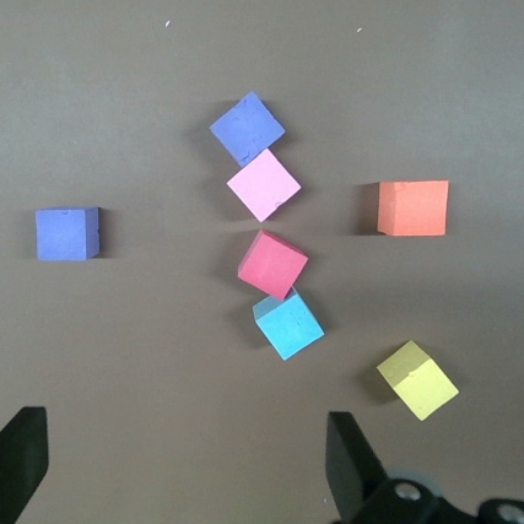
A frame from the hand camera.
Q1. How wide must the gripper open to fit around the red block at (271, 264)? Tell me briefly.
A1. Roughly 6.5 cm.

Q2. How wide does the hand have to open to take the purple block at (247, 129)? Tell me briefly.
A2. Probably around 6.0 cm.

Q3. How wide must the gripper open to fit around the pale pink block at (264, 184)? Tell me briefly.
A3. 5.9 cm

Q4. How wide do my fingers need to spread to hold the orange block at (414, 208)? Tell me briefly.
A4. My estimate is 7.4 cm.

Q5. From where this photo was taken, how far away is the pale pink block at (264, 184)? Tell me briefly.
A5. Depth: 53.6 cm.

